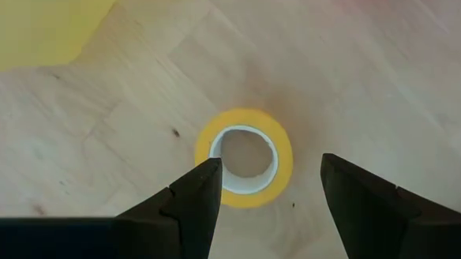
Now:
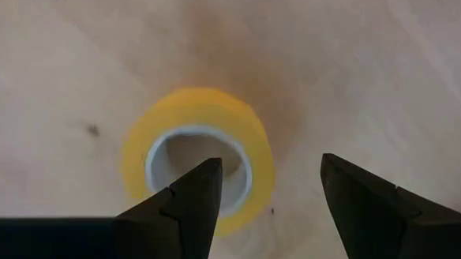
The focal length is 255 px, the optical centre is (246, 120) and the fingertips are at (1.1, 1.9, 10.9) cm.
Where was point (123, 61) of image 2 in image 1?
[203, 90]
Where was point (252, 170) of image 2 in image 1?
[278, 160]
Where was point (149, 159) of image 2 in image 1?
[213, 146]
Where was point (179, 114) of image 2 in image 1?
[233, 118]
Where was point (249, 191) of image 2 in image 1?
[274, 177]
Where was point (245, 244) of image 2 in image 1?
[271, 233]
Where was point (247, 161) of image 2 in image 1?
[275, 154]
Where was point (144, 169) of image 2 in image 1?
[210, 153]
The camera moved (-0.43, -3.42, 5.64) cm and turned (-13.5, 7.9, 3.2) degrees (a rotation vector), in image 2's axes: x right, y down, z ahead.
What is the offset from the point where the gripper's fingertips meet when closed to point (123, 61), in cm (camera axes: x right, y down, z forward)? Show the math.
Same point in image 1: (203, 90)
Lens distortion: small
With the camera's turn undone = (203, 90) rotated by (13.5, -7.9, -3.2) degrees = (158, 28)
Disparity in x = 158 - 123 = 35 px
Pixels from centre = 158 - 246 = -88 px
Depth = (focal length * move right - pixels from centre * move ahead) / disparity = (255 * (-0.43) - (-88) * 5.64) / 35 = (-109.65 - (-496.32)) / 35 = 386.67 / 35 = 11.0 cm
Right of the camera = (x - centre x) * depth / focal length = (123 - 246) * 11.0 / 255 = -5.3 cm
Down from the camera = (y - centre y) * depth / focal length = (61 - 120) * 11.0 / 255 = -2.5 cm
Offset = (right, down, depth) - fingertips = (-5.3, -2.5, 11.0) - (1.1, 1.9, 10.9) = (-6.4, -4.4, 0.1) cm
Would closing now pinch that exact spot? no
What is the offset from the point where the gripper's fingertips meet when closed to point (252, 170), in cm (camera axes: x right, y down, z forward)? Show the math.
Same point in image 1: (278, 160)
Lens distortion: small
With the camera's turn undone = (278, 160) rotated by (13.5, -7.9, -3.2) degrees = (243, 99)
Disparity in y = 99 - 170 = -71 px
Pixels from centre = 99 - 120 = -21 px
Depth = (focal length * move down - pixels from centre * move ahead) / disparity = (255 * (-3.42) - (-21) * 5.64) / (-71) = (-872.1 - (-118.44)) / (-71) = -753.66 / (-71) = 10.6 cm
Right of the camera = (x - centre x) * depth / focal length = (252 - 246) * 10.6 / 255 = 0.2 cm
Down from the camera = (y - centre y) * depth / focal length = (170 - 120) * 10.6 / 255 = 2.1 cm
Offset = (right, down, depth) - fingertips = (0.2, 2.1, 10.6) - (1.1, 1.9, 10.9) = (-0.9, 0.2, -0.3) cm
Would closing now pinch that exact spot? yes
